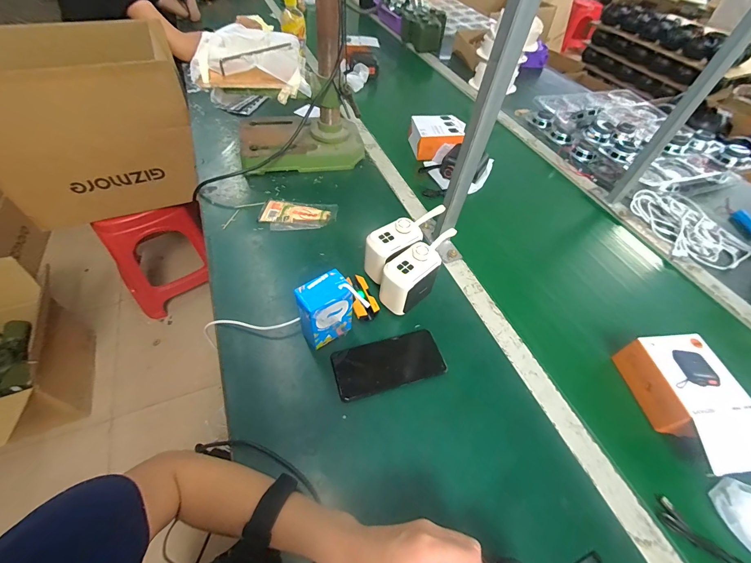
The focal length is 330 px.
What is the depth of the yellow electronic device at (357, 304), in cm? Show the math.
Edge pixels: (347, 276), (368, 320)
True size parallel to the image plane ≈ 7.8 cm
Size in pixels = sqrt((368 - 347)^2 + (320 - 276)^2) = 49 px
Distance = focal length * true size / size in pixels = 330 * 7.8 / 49 = 52.5 cm
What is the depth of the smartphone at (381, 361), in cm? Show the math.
Edge pixels: (335, 378), (439, 350)
True size parallel to the image plane ≈ 15.5 cm
Size in pixels = sqrt((439 - 335)^2 + (378 - 350)^2) = 108 px
Distance = focal length * true size / size in pixels = 330 * 15.5 / 108 = 47.4 cm
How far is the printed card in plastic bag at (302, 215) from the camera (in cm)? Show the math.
Edge pixels: (261, 213), (333, 219)
True size parallel to the image plane ≈ 14.4 cm
Size in pixels = sqrt((333 - 261)^2 + (219 - 213)^2) = 72 px
Distance = focal length * true size / size in pixels = 330 * 14.4 / 72 = 66.0 cm
